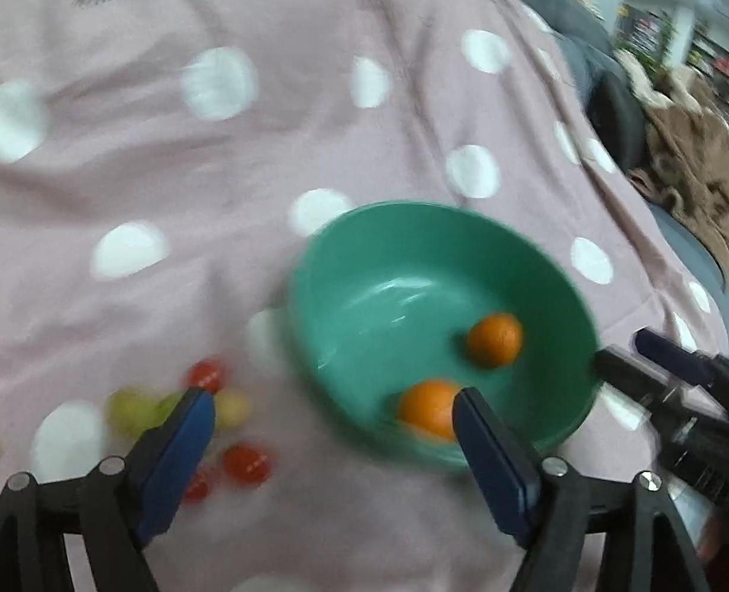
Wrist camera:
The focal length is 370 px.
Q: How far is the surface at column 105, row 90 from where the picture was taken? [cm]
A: around 20.5 cm
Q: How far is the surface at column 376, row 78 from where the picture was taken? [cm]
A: around 39.9 cm
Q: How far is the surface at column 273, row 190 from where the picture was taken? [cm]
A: around 36.2 cm
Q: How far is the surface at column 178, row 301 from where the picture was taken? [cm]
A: around 25.9 cm
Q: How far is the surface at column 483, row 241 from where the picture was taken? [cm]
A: around 29.3 cm
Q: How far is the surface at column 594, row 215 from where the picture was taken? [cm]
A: around 42.5 cm
